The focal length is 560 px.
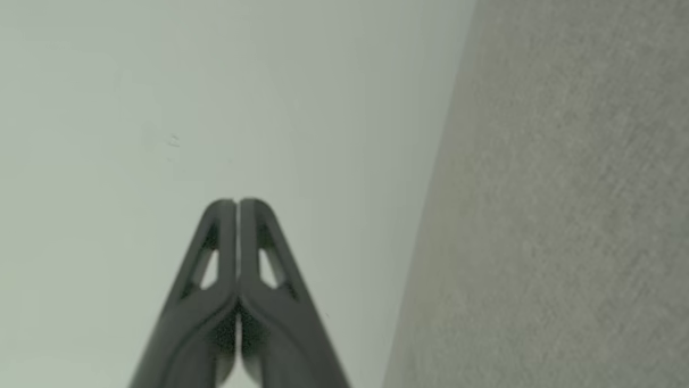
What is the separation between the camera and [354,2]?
48.9cm

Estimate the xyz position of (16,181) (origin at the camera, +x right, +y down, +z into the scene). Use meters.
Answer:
(-0.327, -0.012, 0.506)

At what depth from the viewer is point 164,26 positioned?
0.460m

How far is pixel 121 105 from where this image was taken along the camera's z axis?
48.8cm

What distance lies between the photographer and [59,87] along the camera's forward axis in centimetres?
46.8

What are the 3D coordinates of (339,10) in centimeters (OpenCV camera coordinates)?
(-0.6, -15.9, 48.9)

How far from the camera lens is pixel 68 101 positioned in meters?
0.477

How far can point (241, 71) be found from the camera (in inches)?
19.50

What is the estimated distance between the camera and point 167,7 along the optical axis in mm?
453

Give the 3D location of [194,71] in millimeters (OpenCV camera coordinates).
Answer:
(-135, -112, 487)

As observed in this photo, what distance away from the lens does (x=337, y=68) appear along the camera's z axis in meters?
0.517

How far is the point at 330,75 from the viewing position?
51.9 cm
